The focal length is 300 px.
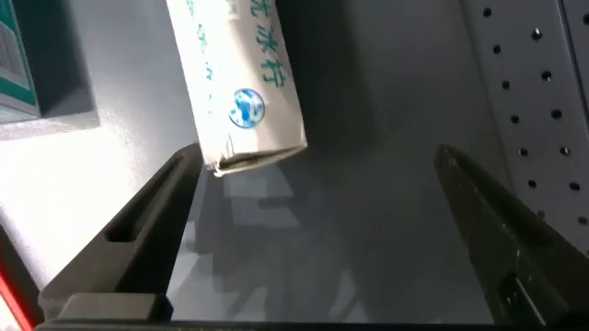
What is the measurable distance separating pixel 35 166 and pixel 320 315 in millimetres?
161

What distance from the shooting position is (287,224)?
17.0 centimetres

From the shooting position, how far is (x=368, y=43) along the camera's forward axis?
18.9 cm

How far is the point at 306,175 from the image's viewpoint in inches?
6.85

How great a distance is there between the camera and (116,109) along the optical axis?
0.139 meters

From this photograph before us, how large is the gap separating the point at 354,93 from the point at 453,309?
0.170 metres

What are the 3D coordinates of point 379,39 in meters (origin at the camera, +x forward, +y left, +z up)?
(0.192, -0.055, 0.080)

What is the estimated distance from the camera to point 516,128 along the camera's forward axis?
0.202m

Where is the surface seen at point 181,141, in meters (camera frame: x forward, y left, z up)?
(0.149, 0.054, 0.012)

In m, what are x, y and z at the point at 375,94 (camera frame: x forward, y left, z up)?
(0.191, -0.052, 0.045)

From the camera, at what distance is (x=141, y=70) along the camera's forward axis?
0.142 metres

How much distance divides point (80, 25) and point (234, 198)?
0.344 ft

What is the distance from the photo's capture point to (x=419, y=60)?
203 mm

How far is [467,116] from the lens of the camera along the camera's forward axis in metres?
0.217

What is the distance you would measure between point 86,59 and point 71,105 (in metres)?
0.022

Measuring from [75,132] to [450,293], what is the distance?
249 mm

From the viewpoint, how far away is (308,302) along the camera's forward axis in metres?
0.174

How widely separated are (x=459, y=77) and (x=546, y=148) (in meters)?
0.070

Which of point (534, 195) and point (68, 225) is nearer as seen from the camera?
point (68, 225)

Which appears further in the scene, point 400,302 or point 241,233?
point 400,302

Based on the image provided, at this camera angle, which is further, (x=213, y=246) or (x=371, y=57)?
(x=371, y=57)
